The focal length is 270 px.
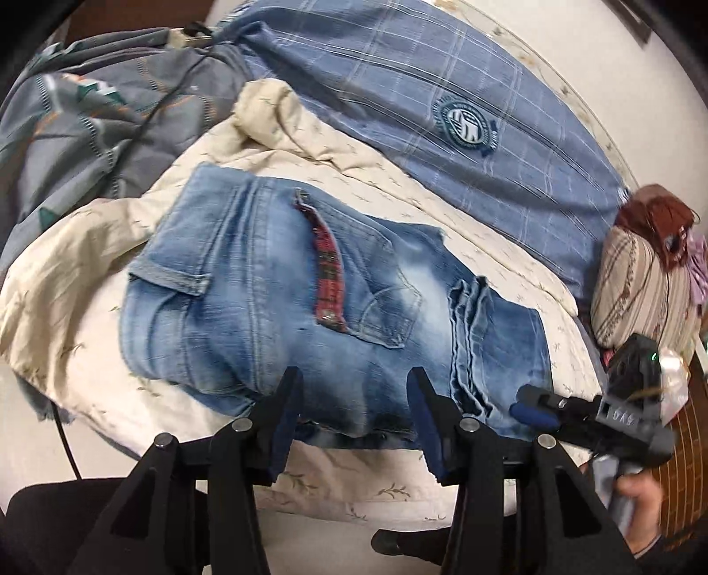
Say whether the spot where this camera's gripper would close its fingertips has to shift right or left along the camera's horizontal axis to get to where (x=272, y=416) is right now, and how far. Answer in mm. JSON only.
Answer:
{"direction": "left", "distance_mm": 26}

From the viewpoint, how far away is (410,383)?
0.362 feet

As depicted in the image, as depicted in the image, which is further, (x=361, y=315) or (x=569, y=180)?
(x=569, y=180)

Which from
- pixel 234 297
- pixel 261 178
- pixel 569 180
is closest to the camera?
pixel 234 297

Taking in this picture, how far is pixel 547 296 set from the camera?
0.441m

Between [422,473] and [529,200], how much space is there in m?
0.586

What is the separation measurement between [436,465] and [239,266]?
13.9 cm

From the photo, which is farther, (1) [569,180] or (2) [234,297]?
(1) [569,180]

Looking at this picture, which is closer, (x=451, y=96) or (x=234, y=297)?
(x=234, y=297)

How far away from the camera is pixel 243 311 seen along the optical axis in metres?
0.132

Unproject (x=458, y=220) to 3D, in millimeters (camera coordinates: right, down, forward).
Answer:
(190, -151, 447)

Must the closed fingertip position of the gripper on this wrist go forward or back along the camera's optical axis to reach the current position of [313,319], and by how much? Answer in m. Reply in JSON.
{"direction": "forward", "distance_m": 0.022}

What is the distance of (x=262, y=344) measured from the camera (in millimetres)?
126

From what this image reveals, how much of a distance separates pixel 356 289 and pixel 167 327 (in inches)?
4.85

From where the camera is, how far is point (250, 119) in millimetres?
274

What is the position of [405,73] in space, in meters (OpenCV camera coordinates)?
(0.104, -0.453, 0.381)

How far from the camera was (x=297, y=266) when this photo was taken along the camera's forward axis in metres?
0.166

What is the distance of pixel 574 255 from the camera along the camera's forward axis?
533 mm

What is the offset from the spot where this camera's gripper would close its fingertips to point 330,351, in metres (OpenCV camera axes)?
(-0.012, -0.009, 0.017)

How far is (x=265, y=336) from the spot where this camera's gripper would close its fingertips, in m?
0.047

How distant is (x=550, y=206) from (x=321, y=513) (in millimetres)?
704

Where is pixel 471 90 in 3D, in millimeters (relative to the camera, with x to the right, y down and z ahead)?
(245, -441, 389)

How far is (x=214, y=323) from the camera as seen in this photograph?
12.1cm

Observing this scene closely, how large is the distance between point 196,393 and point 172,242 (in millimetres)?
92

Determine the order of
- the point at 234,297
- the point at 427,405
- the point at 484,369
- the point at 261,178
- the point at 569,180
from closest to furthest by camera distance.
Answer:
the point at 427,405
the point at 234,297
the point at 261,178
the point at 484,369
the point at 569,180

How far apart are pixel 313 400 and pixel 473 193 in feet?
1.709

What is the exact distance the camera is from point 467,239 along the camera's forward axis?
0.432m
